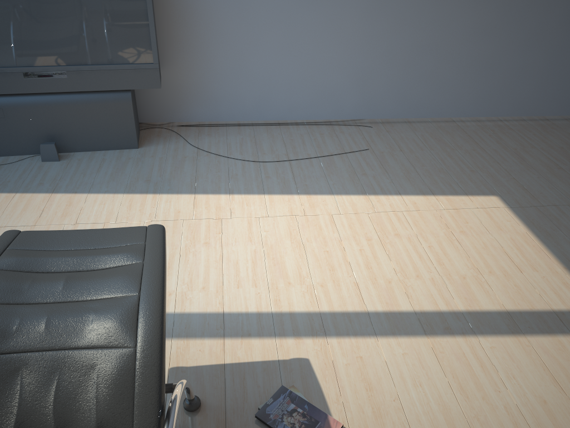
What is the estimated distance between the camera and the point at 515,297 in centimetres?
272

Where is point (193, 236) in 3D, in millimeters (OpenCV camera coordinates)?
(-579, 139, 3120)

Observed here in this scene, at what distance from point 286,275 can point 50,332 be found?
150 centimetres

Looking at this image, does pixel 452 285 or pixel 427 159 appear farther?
pixel 427 159

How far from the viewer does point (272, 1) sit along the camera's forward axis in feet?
13.5

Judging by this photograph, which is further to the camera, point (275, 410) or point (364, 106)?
point (364, 106)

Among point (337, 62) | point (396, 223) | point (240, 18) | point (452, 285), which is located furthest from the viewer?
point (337, 62)

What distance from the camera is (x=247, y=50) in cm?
429

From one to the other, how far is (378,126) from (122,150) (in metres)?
2.35

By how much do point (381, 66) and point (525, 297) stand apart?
258 cm

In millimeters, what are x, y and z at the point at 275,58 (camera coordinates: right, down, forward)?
(-81, -1370, 4363)

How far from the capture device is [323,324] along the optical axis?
2.50 meters

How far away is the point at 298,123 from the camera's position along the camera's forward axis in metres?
4.72

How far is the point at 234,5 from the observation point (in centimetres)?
409

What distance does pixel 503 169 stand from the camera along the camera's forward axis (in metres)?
4.05

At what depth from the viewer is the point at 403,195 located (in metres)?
3.64

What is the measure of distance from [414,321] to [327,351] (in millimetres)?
516

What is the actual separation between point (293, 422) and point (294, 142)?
278 cm

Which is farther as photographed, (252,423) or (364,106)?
(364,106)

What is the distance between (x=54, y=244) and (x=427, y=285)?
1931 mm

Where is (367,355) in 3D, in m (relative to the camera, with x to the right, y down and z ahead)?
(0.39, 0.67, 2.34)

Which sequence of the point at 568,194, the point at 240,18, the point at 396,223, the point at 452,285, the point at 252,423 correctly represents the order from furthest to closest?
1. the point at 240,18
2. the point at 568,194
3. the point at 396,223
4. the point at 452,285
5. the point at 252,423

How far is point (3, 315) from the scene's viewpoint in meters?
1.54
